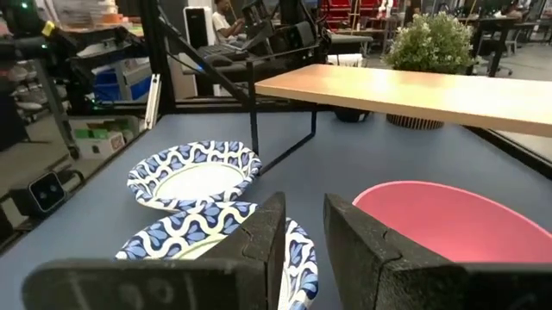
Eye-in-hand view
Operator: State the lateral offset of the top patterned bowl located at column 198, row 173 with respect to the gripper tips. Report lengths in m. Count right as positive.
Robot: -0.136
Operator: State the lateral offset of the pink bowl located at column 453, row 220 with respect to the gripper tips. Report lengths in m. Use signs: + is right.
Robot: +0.154
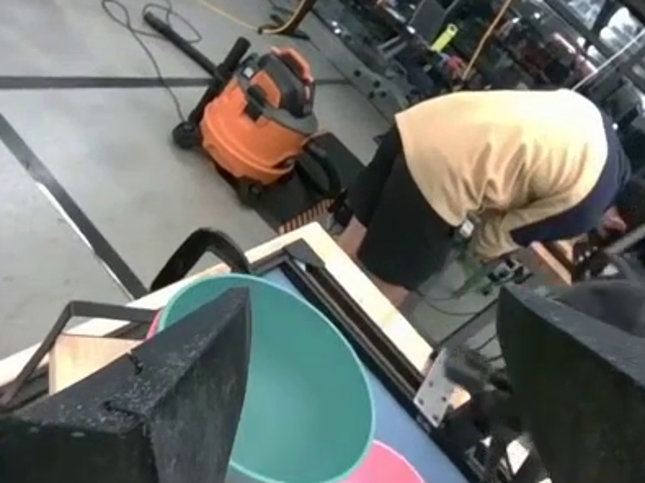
Operator: State the lateral offset of the light blue bowl located at column 307, row 418 with respect to the gripper tips. Report lengths in m. Use signs: + is right.
Robot: -0.023
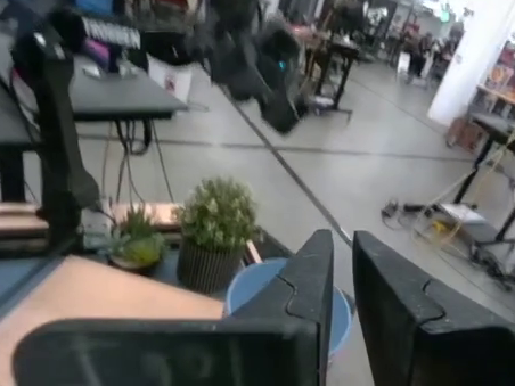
Operator: State the lateral offset of the light blue bowl located at column 256, row 273 with respect to the gripper tips. Report lengths in m. Count right as positive.
Robot: -0.078
